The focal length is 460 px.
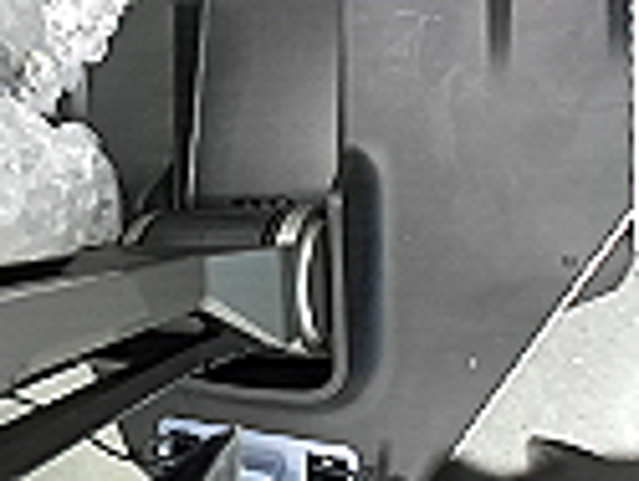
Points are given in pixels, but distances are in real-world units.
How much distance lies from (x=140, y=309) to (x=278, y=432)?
0.262 m

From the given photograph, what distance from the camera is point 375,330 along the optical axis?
0.383 m

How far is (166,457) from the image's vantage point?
450 mm

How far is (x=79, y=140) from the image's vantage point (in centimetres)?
43.7

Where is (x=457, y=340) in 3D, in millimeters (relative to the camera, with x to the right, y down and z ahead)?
(109, 79, 366)

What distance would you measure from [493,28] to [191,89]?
12.16 inches

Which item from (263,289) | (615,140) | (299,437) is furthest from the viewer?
(299,437)

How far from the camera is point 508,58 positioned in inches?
14.35

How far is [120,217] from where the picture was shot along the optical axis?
48.4cm

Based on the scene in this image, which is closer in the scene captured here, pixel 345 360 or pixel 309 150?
pixel 345 360

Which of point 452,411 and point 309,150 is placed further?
point 309,150

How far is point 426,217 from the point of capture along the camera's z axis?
375 mm

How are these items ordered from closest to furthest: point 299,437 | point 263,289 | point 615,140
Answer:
1. point 263,289
2. point 615,140
3. point 299,437

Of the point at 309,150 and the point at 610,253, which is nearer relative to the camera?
the point at 610,253

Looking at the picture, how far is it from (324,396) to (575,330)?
40.0 cm

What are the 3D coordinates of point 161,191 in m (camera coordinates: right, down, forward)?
(-0.164, -0.051, 0.480)

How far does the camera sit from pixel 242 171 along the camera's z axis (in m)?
0.481

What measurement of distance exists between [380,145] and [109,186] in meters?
0.276

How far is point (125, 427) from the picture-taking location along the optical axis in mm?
493

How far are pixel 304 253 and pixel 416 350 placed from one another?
122mm

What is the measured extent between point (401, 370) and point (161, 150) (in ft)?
1.065

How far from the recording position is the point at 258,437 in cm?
42.7

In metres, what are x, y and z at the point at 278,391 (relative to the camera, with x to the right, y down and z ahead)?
(-0.034, 0.127, 0.389)
